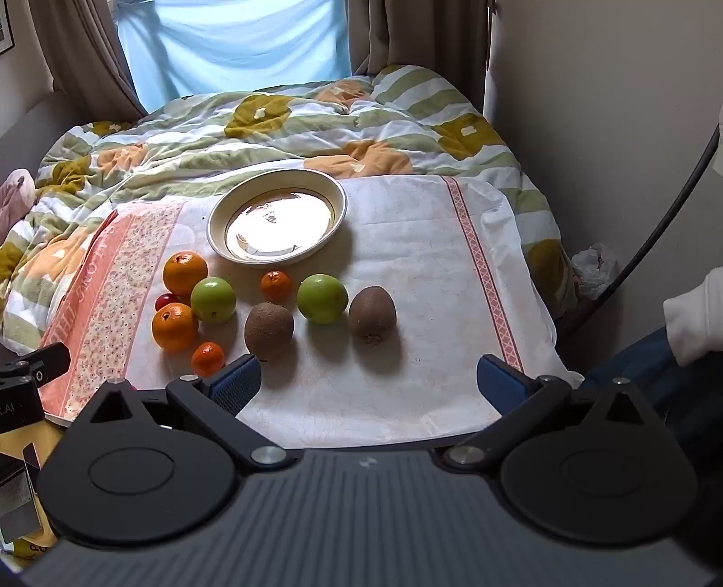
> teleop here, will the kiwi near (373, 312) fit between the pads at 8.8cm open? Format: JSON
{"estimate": true}
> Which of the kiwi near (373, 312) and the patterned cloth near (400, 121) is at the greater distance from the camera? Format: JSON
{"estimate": "patterned cloth"}
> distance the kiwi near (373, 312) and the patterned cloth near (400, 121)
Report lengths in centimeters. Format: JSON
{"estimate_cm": 79.6}
